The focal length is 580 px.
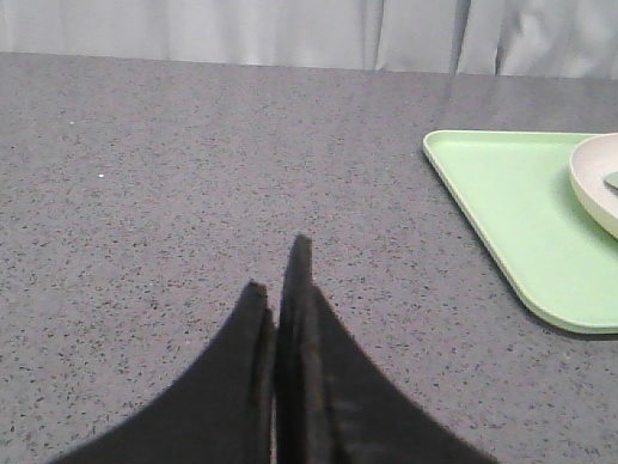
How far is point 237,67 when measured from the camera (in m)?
0.708

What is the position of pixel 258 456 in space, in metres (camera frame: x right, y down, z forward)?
(-0.006, 0.027, 0.072)

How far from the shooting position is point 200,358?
0.090 metres

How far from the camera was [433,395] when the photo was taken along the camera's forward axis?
0.328 metres

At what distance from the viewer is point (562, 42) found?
768 mm

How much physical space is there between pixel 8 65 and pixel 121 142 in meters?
0.230

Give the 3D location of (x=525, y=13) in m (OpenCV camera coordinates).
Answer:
(0.274, -0.277, 0.742)

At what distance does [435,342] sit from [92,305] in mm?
207

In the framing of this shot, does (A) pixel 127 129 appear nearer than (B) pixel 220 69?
Yes

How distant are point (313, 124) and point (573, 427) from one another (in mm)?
370

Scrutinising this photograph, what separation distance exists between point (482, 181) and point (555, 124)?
19.1 cm

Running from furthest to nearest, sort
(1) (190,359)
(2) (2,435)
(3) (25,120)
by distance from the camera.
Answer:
(3) (25,120), (1) (190,359), (2) (2,435)

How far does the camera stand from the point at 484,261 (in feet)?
1.420

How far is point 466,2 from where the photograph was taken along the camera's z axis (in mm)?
716

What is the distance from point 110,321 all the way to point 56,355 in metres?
0.035

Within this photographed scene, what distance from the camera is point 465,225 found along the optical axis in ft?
1.537

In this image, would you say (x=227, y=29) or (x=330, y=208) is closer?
(x=330, y=208)

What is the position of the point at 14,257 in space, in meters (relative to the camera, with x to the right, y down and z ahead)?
(-0.192, 0.017, 0.381)

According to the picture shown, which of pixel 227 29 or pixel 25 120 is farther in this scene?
pixel 227 29

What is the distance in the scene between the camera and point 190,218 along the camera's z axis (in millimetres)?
437

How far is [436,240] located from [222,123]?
25.0cm

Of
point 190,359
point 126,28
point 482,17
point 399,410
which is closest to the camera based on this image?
point 399,410

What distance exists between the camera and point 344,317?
36.8 centimetres
